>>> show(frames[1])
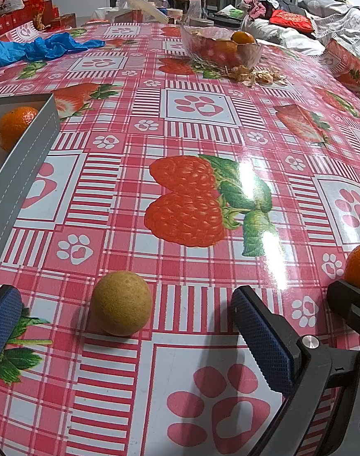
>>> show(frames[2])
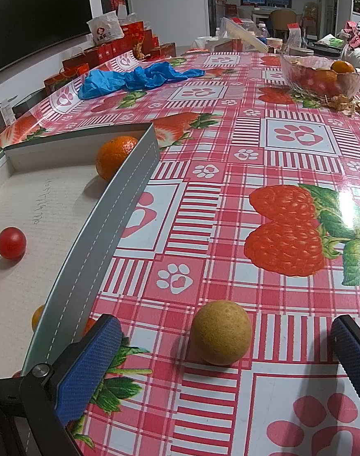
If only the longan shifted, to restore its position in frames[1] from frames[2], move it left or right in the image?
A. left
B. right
A.

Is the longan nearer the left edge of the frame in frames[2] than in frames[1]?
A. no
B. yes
A.

